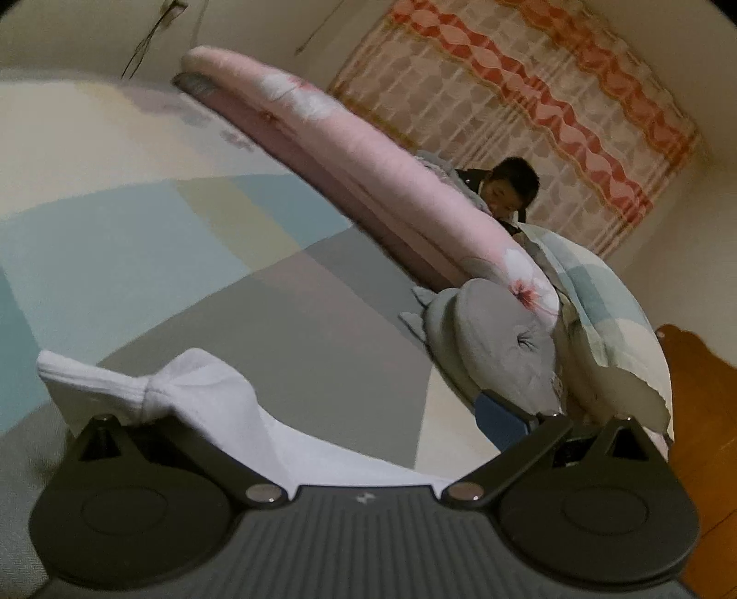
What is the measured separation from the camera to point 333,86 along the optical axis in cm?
200.8

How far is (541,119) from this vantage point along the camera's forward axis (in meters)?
1.807

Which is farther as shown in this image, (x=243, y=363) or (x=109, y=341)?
(x=243, y=363)

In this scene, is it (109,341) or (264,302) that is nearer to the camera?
(109,341)

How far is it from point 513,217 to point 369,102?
1444mm

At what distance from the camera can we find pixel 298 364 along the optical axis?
0.293 m

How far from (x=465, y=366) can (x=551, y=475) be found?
1.286 feet

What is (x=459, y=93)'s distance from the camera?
1.867 meters

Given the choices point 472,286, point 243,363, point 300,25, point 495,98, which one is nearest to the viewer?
point 243,363

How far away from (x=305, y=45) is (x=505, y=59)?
4.356 ft

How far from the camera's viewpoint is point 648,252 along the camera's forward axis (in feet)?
6.120

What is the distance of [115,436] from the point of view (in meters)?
0.069

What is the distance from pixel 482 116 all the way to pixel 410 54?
651mm

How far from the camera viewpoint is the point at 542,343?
0.577 m

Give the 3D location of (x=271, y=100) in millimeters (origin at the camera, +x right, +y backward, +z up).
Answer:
(-208, -632, 464)

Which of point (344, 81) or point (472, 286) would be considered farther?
point (344, 81)

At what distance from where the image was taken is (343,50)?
1.900 m

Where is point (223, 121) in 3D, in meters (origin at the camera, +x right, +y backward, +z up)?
(-0.334, -0.665, 0.444)

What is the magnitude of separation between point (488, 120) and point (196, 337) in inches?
90.11

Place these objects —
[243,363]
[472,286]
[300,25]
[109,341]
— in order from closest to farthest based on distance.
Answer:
[109,341] → [243,363] → [472,286] → [300,25]

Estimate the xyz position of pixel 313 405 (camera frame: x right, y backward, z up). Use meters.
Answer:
(-0.042, -0.269, -0.075)

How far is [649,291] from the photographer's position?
1.676 meters

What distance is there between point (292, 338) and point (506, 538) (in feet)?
0.923
